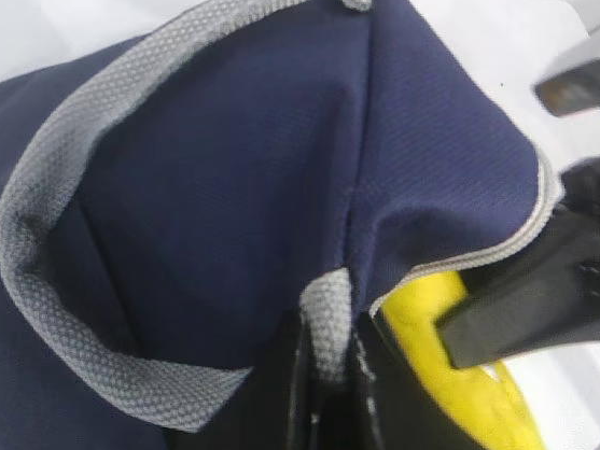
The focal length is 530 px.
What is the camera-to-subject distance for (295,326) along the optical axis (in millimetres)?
107

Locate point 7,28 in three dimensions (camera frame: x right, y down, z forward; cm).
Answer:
(-19.0, -12.8, 35.0)

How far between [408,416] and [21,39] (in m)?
0.372

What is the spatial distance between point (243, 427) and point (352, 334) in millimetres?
32

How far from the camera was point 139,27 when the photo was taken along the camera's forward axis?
40.9 cm

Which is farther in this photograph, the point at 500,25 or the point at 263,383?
the point at 500,25

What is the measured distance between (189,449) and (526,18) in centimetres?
87.2

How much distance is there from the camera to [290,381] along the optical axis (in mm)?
85

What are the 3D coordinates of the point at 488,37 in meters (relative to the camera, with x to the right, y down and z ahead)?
(0.250, -0.250, 0.694)

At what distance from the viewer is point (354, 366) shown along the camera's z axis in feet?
0.300

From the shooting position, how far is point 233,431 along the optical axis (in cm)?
7.4

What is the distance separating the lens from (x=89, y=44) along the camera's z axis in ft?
1.250

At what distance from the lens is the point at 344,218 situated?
109mm

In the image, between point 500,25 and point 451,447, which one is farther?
point 500,25

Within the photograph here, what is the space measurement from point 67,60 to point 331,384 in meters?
0.345

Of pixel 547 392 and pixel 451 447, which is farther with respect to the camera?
pixel 547 392

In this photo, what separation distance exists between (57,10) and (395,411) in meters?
0.392

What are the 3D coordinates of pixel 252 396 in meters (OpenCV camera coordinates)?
(-0.007, 0.026, 0.082)

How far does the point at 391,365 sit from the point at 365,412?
0.017 meters

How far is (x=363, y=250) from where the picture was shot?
106 millimetres

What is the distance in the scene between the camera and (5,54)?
1.132ft
